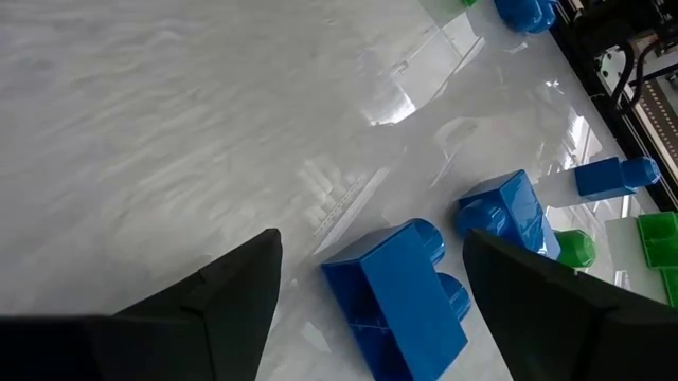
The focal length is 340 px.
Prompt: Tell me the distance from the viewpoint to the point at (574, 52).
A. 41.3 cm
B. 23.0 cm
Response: A

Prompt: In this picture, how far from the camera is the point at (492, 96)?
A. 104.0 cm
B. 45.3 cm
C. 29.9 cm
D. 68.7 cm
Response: C

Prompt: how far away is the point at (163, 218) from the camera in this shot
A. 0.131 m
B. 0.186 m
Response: A

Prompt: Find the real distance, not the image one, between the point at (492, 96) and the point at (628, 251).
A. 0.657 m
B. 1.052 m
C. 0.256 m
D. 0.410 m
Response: C

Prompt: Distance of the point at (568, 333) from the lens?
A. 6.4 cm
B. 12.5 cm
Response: A

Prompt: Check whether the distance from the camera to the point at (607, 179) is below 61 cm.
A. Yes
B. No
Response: A

